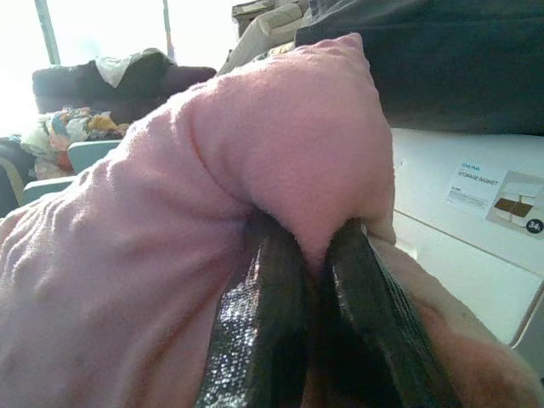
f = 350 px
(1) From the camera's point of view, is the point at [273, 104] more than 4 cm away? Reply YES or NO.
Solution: YES
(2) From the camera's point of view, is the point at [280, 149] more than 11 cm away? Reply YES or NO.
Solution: NO
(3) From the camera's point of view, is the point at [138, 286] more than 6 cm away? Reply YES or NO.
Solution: YES
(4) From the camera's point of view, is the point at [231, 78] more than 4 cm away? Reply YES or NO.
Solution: YES
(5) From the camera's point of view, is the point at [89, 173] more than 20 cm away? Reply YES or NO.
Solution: NO
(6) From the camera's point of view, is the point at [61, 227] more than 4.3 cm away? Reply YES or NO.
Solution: YES
